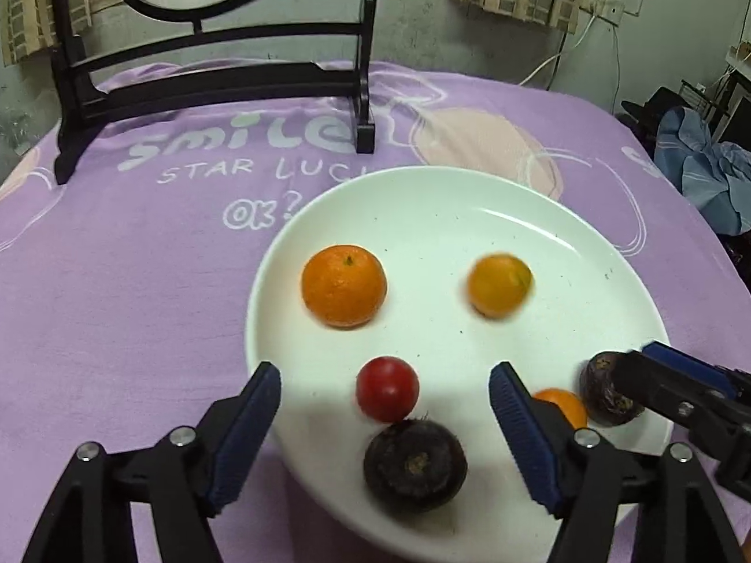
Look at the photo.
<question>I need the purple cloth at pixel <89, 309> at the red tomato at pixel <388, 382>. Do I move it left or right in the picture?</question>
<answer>right</answer>
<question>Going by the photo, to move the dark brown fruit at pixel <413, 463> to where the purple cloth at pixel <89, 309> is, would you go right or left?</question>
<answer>left</answer>
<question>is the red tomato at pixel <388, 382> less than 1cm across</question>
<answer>No</answer>
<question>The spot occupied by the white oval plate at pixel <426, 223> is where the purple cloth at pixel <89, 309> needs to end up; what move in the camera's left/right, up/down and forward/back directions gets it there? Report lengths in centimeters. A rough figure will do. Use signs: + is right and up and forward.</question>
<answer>[22, 6, 7]</answer>
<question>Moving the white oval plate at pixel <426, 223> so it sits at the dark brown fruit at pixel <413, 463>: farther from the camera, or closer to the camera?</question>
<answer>closer</answer>
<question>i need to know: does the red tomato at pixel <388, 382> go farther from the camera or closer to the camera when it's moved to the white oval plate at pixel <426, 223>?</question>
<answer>farther</answer>
